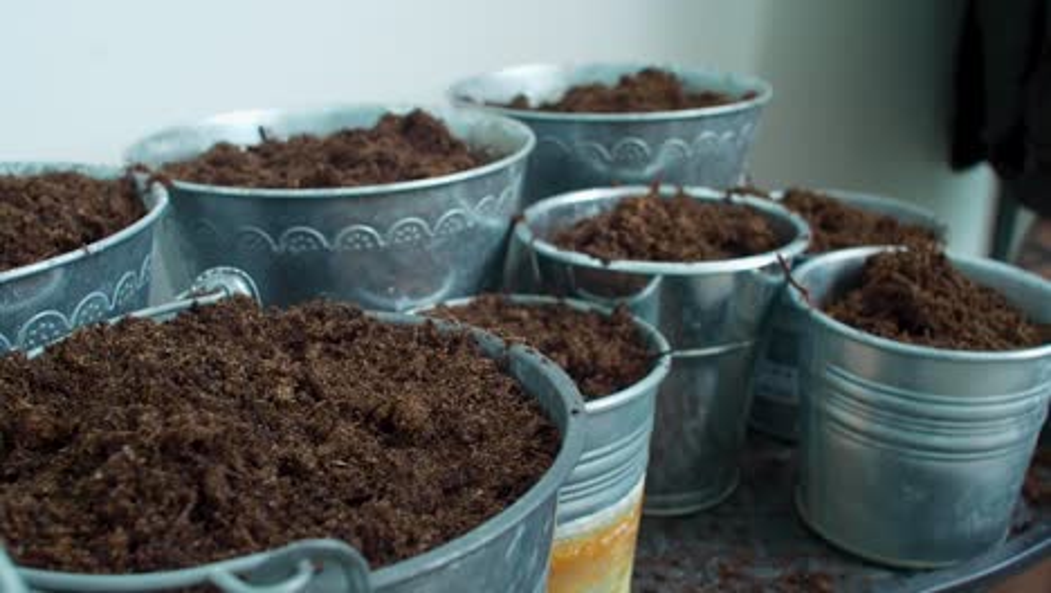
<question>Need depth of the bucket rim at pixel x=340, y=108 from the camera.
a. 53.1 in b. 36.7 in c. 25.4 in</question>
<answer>b</answer>
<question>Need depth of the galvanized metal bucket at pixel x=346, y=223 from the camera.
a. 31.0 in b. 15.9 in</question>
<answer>a</answer>
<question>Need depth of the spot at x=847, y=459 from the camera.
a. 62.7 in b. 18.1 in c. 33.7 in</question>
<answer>c</answer>
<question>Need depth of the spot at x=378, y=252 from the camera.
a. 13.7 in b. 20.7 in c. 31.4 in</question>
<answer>c</answer>
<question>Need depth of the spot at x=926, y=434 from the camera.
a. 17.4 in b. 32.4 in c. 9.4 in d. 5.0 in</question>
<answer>b</answer>
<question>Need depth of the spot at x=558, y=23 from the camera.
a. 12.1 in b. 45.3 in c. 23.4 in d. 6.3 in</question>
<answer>b</answer>
